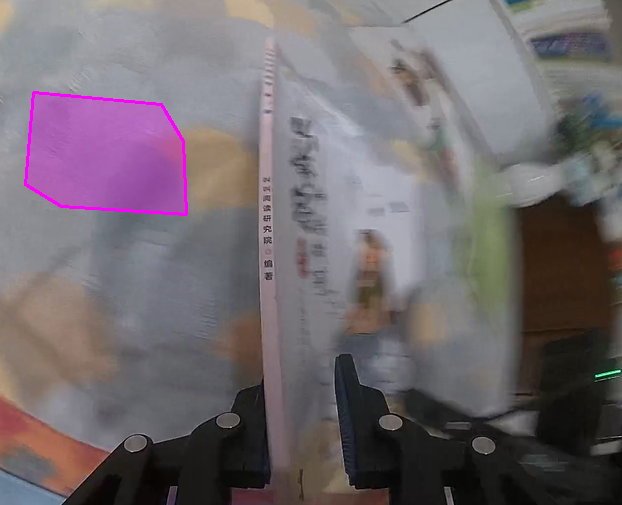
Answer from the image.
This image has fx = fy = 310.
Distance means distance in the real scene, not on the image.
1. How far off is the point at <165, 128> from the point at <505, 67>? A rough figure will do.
58 centimeters
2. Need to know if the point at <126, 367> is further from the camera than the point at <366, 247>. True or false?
false
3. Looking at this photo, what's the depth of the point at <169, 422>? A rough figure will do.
10 centimeters
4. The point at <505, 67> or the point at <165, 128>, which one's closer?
the point at <165, 128>
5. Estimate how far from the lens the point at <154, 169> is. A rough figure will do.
11 centimeters
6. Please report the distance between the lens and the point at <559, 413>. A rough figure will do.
13 centimeters
